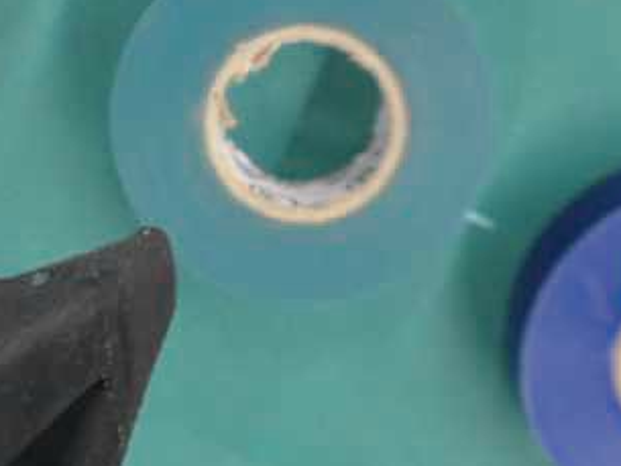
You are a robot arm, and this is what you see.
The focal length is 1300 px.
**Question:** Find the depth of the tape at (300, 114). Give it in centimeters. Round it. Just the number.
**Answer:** 26

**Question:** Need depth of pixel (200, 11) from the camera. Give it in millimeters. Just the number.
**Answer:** 235

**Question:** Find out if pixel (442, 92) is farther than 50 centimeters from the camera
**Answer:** No.

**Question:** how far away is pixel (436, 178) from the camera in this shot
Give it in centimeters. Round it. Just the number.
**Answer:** 25

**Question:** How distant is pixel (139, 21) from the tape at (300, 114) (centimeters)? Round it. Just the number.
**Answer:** 4

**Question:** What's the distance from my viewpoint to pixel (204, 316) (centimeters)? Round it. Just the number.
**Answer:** 27

